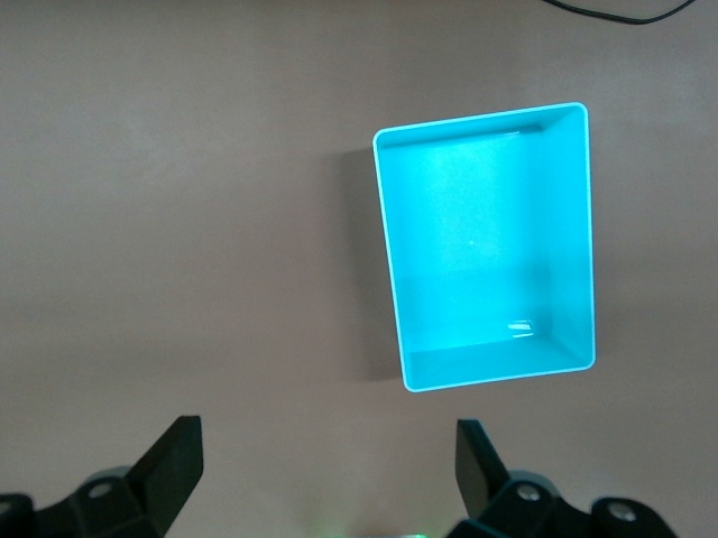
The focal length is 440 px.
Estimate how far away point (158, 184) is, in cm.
59.5
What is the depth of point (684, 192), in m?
0.594
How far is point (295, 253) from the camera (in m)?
0.614
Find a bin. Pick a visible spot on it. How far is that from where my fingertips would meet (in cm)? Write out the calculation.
Where the fingertips would meet: at (333, 428), depth ≈ 16.4 cm
Bin: at (482, 234), depth ≈ 60.6 cm
Forward = object depth - fingertip depth = 60.6 - 16.4 = 44.2 cm
Right of the fingertips ≈ 18.0 cm
Down from the fingertips ≈ -11.0 cm
Straight-line distance = sqrt(forward^2 + right^2 + down^2) = sqrt(44.2^2 + 18.0^2 + (-11.0)^2) = 49.0 cm
